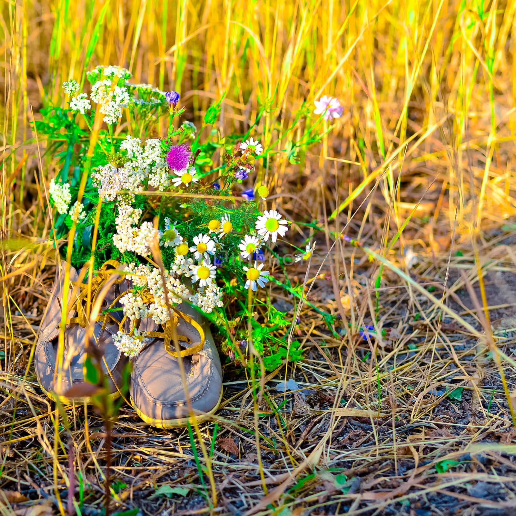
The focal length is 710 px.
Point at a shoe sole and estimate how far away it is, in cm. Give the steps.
Position in the image: (176, 421)
Opposite edges: (142, 419), (216, 411)
Size in pixels = sqrt((216 - 142)^2 + (419 - 411)^2) = 74 px
Real size ≈ 5.2 cm
Distance from the camera = focal length * real size / size in pixels = 710 * 5.2 / 74 = 49.9 cm
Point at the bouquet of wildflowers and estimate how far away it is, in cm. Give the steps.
Position in the image: (160, 202)
Opposite edges: (69, 80), (273, 351)
Size in pixels = sqrt((273 - 69)^2 + (351 - 80)^2) = 339 px
Real size ≈ 25.5 cm
Distance from the camera = focal length * real size / size in pixels = 710 * 25.5 / 339 = 53.4 cm
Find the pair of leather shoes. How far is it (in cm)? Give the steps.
Position in the image: (147, 365)
Opposite edges: (45, 312), (220, 394)
Size in pixels = sqrt((220 - 45)^2 + (394 - 312)^2) = 193 px
Real size ≈ 14.2 cm
Distance from the camera = focal length * real size / size in pixels = 710 * 14.2 / 193 = 52.2 cm
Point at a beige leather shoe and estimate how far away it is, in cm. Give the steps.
Position in the image: (79, 333)
Opposite edges: (61, 401), (107, 262)
Size in pixels = sqrt((107 - 61)^2 + (401 - 262)^2) = 146 px
Real size ≈ 10.9 cm
Distance from the camera = focal length * real size / size in pixels = 710 * 10.9 / 146 = 53.0 cm
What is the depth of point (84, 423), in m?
0.51
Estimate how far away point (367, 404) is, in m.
0.52
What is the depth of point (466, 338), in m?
0.60
